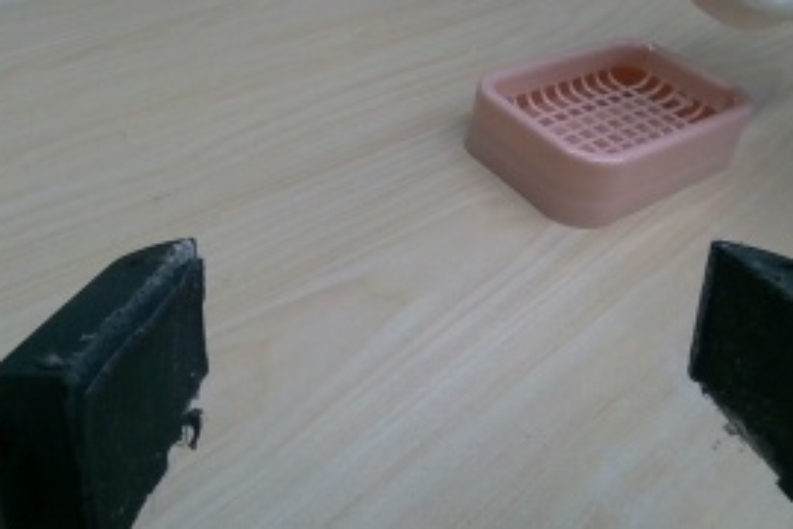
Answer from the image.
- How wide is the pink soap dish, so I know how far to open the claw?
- around 12.8 centimetres
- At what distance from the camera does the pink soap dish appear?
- around 30.7 centimetres
